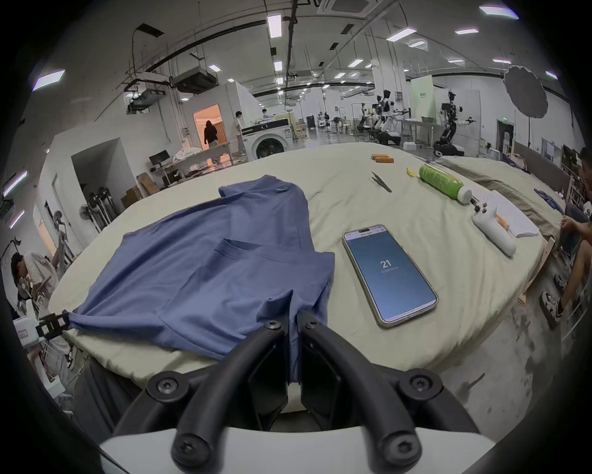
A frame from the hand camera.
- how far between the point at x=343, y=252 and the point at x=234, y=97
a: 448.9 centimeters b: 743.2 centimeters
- b
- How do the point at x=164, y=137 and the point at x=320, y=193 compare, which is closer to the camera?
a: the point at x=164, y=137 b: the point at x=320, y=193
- b
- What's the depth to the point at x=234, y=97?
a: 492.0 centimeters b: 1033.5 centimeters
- a
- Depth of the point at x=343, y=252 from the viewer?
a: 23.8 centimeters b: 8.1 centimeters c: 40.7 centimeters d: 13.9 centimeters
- a
